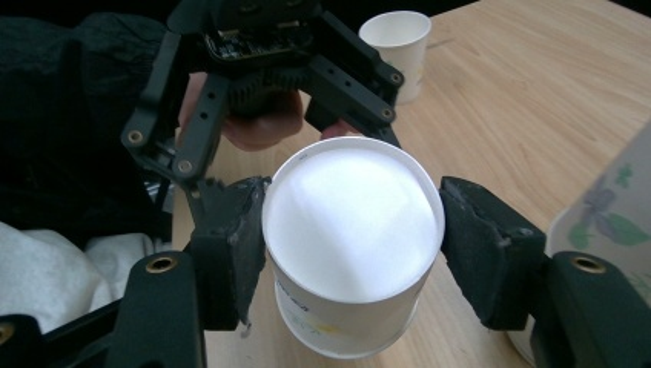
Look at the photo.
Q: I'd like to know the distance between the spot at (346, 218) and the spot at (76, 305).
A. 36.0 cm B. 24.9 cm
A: B. 24.9 cm
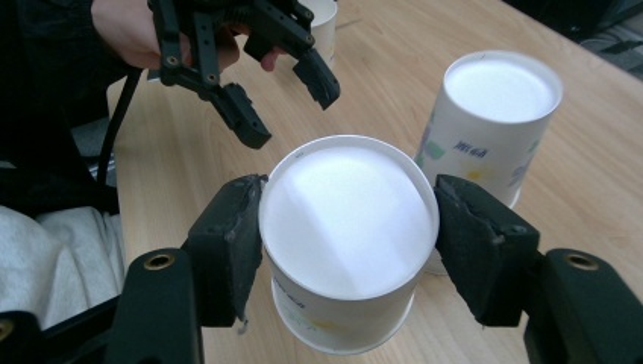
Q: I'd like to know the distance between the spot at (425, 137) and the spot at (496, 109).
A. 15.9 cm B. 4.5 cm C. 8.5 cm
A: B. 4.5 cm
